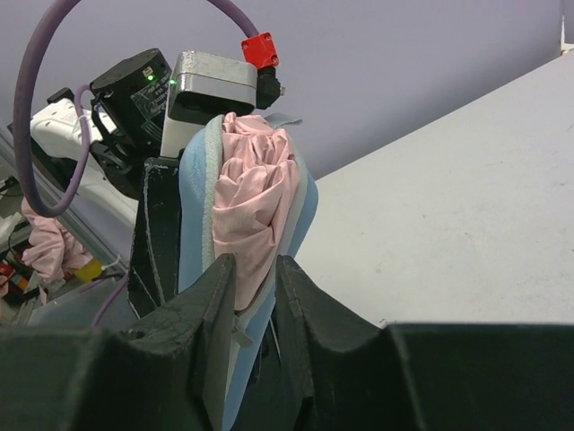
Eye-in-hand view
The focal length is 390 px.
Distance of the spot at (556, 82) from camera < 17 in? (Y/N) N
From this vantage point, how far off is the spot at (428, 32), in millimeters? approx. 737 mm
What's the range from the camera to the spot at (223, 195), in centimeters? approx. 14.8 cm
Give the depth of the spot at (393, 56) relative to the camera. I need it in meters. approx. 0.745 m
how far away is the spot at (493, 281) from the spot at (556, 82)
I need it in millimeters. approx. 463 mm
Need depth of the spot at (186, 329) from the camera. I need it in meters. approx. 0.075 m
